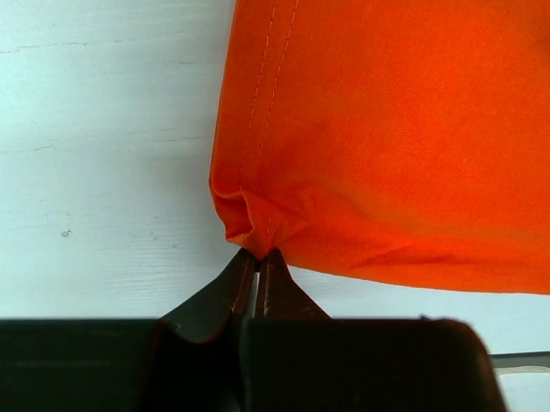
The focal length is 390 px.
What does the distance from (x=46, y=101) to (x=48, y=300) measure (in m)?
0.118

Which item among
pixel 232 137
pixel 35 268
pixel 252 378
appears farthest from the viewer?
pixel 35 268

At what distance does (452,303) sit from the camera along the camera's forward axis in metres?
0.205

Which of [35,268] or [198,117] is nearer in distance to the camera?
[198,117]

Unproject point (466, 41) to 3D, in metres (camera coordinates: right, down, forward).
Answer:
(0.055, -0.047, 0.110)

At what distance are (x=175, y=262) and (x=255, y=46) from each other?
107 mm

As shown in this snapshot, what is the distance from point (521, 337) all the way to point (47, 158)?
0.269m

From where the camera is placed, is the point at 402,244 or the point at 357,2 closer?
the point at 357,2

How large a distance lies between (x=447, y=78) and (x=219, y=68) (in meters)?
0.070

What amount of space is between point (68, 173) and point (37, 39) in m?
0.049

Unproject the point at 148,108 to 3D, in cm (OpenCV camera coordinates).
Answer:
(-4.2, -3.2, 12.8)

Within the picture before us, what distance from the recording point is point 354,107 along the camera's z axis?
0.121 metres

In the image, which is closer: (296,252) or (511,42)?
(511,42)

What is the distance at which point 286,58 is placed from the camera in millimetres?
112

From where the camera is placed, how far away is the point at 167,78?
121 millimetres

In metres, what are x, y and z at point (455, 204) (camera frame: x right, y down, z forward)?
(0.070, -0.001, 0.148)

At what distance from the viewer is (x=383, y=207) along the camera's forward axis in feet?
0.479

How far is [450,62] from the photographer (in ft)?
0.372

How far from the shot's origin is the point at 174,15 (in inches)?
4.29

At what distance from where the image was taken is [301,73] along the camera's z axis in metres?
0.115

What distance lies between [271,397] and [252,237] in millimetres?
110

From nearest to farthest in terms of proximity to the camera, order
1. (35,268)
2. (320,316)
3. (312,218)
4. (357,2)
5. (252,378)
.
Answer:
(252,378)
(320,316)
(357,2)
(312,218)
(35,268)

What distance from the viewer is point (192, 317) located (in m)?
0.080
